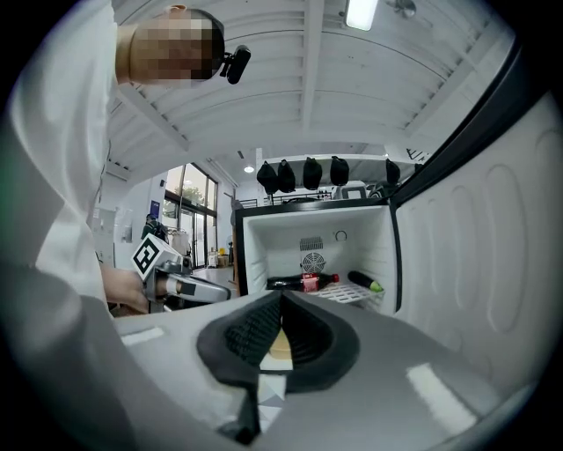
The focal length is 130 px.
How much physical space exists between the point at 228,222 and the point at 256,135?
5028 mm

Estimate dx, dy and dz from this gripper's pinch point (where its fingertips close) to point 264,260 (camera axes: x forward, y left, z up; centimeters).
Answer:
(35.1, 5.5, -7.6)

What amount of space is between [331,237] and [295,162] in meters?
0.823

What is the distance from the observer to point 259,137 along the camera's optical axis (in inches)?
70.11

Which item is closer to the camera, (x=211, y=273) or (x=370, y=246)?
(x=370, y=246)

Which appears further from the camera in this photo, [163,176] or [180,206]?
[180,206]

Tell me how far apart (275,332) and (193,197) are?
5.808m

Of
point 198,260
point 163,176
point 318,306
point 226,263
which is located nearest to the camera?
point 318,306

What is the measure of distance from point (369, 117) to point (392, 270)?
2517 mm

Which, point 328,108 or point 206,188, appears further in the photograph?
point 206,188

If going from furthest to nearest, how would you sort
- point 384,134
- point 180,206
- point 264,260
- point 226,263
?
point 226,263
point 180,206
point 384,134
point 264,260

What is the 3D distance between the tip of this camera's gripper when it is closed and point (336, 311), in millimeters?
56

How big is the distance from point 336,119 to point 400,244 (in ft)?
7.433

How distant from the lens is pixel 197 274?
375.0 cm

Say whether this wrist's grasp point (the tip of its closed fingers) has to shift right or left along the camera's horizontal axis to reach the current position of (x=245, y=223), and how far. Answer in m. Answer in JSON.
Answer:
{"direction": "left", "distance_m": 0.080}

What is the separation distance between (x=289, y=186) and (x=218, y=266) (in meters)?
5.276

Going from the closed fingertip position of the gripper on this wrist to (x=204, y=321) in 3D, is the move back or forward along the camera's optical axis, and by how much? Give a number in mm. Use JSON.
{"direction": "back", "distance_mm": 57}

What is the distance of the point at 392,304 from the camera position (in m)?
0.261

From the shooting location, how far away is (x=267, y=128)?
68.85 inches

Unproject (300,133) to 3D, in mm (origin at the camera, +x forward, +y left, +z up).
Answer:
(1773, -280, 1367)

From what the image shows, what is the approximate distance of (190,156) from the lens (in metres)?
1.844

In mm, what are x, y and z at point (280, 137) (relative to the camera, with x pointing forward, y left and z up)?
(1786, 25, 1288)

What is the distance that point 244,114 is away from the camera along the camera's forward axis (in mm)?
1516

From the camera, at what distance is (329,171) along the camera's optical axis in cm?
115.2

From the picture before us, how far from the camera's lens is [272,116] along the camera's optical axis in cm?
161.1

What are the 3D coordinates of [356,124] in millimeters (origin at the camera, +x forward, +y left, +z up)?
(1718, -1234, 1638)

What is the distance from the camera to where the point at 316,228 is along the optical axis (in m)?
0.506
